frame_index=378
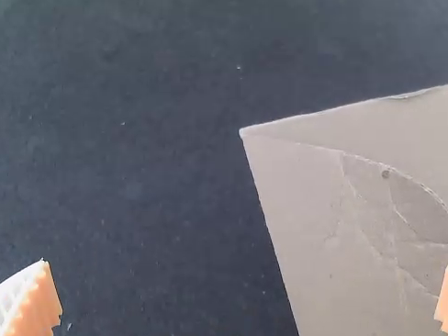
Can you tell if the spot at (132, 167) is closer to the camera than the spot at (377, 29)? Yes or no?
Yes
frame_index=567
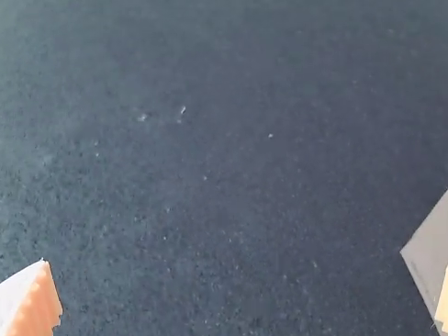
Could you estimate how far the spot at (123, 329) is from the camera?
10.0 inches
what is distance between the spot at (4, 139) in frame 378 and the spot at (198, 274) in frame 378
6.7 inches
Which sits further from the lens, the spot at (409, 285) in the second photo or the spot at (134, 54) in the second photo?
The spot at (134, 54) in the second photo
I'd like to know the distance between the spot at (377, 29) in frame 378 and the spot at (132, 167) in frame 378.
10.9 inches
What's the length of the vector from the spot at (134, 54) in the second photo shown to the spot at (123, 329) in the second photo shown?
7.2 inches
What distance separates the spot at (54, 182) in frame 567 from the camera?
11.6 inches
